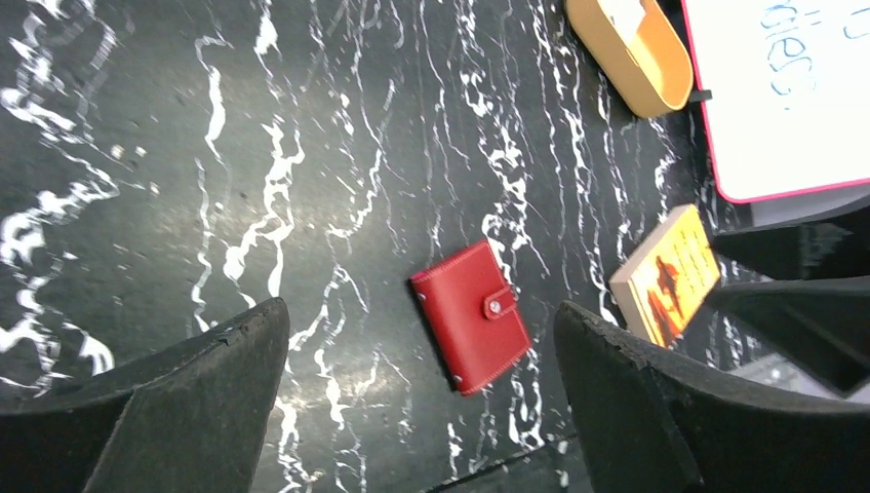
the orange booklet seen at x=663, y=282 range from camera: 0.501m
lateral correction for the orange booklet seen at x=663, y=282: 0.270m right
